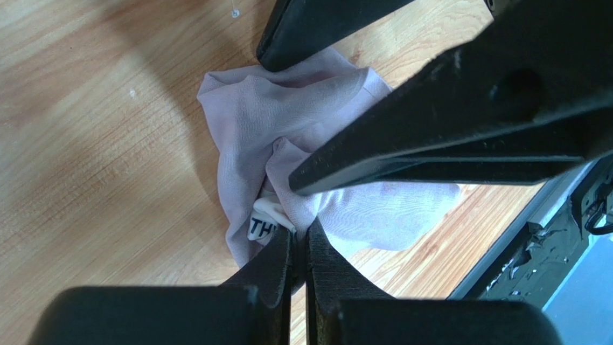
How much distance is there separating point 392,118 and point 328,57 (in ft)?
0.275

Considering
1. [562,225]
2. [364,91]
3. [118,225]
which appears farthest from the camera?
[562,225]

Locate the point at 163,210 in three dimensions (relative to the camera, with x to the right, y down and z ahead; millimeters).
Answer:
(-56, 15, 137)

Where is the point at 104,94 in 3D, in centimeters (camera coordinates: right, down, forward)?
(-6.7, -2.6, 11.6)

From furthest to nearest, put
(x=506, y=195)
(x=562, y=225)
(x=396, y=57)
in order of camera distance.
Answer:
(x=562, y=225)
(x=506, y=195)
(x=396, y=57)

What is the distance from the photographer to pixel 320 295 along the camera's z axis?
0.071m

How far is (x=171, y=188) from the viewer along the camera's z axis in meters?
0.136

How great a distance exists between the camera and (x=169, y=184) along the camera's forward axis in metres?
0.135

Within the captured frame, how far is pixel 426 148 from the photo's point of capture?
0.075 metres

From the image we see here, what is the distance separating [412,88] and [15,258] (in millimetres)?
134

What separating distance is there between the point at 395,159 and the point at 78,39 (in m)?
0.103

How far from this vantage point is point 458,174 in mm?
111

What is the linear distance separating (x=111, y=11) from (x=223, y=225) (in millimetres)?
89

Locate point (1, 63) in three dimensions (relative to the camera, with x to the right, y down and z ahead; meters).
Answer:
(-0.088, -0.032, 0.100)

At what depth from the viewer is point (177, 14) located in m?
0.121

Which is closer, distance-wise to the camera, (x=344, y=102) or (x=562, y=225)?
(x=344, y=102)

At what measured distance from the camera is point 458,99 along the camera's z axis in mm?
65

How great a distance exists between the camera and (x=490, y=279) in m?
0.306

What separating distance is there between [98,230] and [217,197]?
4.5 centimetres

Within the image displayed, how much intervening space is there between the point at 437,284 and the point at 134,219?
8.62 inches

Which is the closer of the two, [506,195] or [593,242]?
[506,195]

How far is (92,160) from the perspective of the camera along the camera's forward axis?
0.390 ft

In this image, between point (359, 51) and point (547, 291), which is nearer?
point (359, 51)
